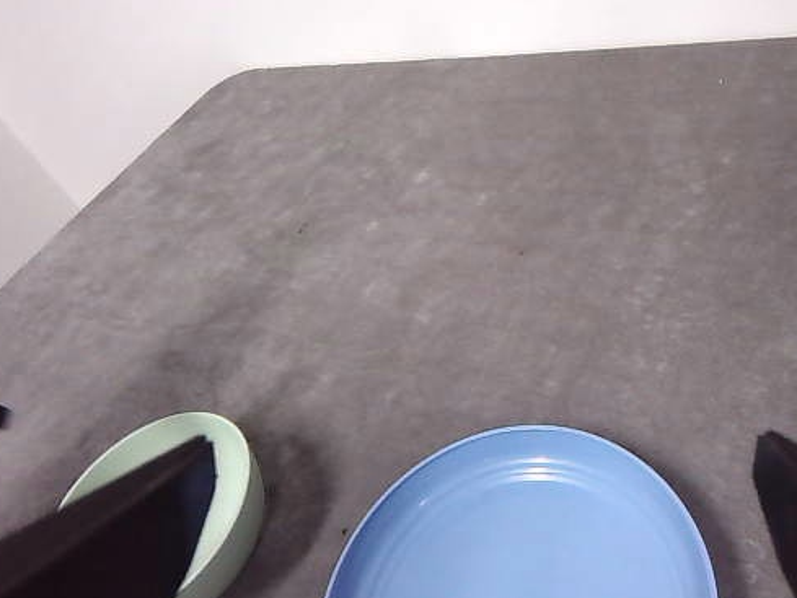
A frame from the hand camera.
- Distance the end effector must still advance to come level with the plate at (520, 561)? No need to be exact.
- 207 millimetres
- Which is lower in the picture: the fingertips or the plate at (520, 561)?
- the plate at (520, 561)
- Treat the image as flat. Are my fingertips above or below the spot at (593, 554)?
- above
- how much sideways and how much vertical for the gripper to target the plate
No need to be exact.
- 19 millimetres right; 209 millimetres down
